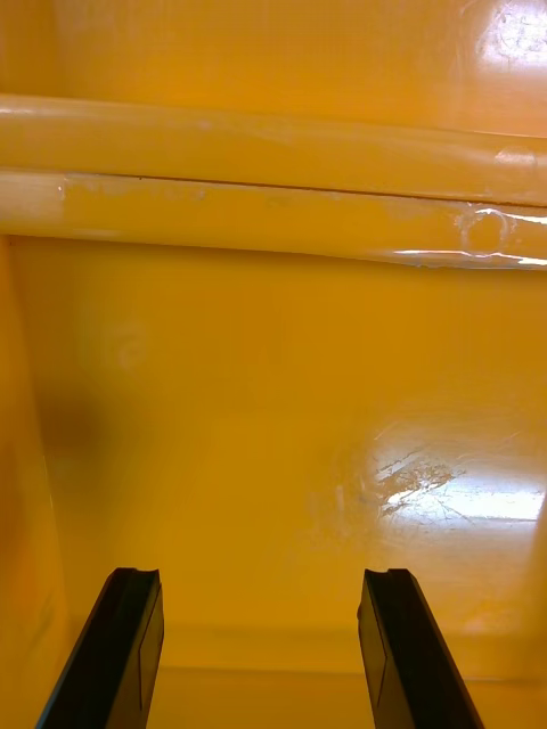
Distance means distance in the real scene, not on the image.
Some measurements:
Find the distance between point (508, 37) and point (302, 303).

11.3 centimetres

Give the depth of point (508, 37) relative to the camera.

14.9 centimetres

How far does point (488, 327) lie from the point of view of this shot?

18.9 centimetres

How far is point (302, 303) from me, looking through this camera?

18.4 centimetres

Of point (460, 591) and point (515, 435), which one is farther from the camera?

point (460, 591)

